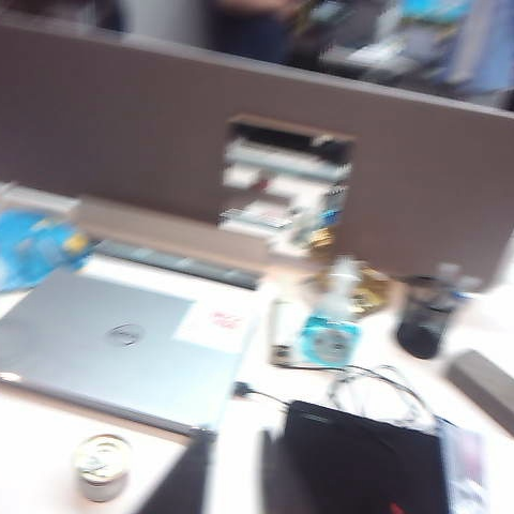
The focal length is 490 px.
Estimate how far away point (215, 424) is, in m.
0.564
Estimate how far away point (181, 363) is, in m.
0.637
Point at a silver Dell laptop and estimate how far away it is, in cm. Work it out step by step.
Position in the image: (141, 356)
Opposite edges: (10, 312), (233, 375)
Apparent size = sqrt((233 - 10)^2 + (375 - 312)^2) = 232 px
True size ≈ 32.1 cm
Distance = focal length * true size / apparent size = 490 * 32.1 / 232 = 67.8 cm
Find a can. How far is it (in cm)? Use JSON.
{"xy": [103, 455], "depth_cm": 49.9}
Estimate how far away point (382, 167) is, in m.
0.803
